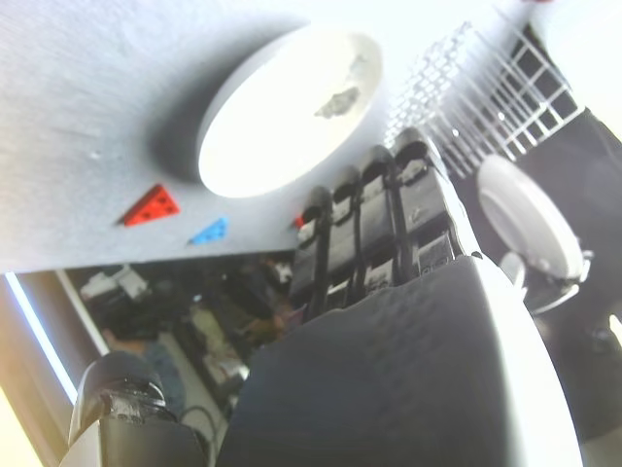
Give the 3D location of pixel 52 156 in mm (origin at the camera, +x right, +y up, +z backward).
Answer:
(-166, 55, -186)

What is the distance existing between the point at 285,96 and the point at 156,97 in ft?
0.36

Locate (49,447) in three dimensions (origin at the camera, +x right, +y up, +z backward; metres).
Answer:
(-0.351, -0.246, -0.383)

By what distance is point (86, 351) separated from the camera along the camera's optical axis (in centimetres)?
49.4

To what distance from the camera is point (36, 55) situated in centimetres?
13.8

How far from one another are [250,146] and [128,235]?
145 millimetres

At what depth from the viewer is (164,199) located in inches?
11.12

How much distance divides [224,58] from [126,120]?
7.3 centimetres

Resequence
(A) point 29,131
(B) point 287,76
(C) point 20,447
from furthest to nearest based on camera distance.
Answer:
(C) point 20,447
(B) point 287,76
(A) point 29,131

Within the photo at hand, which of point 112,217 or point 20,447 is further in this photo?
point 20,447

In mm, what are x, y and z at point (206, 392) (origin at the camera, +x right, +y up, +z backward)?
(-727, -827, -1832)

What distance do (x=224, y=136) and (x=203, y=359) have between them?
188.8cm

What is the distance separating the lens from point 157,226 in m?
0.33

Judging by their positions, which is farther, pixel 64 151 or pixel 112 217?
pixel 112 217

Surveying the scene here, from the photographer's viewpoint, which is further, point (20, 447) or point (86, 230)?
point (20, 447)

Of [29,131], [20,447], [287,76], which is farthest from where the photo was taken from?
[20,447]

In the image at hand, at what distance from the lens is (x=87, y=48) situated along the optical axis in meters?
0.15

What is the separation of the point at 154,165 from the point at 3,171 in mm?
90

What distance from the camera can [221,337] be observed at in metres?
1.92

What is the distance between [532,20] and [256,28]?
477mm

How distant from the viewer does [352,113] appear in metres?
0.34

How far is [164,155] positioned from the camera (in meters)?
0.25

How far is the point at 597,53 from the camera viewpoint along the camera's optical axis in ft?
1.34
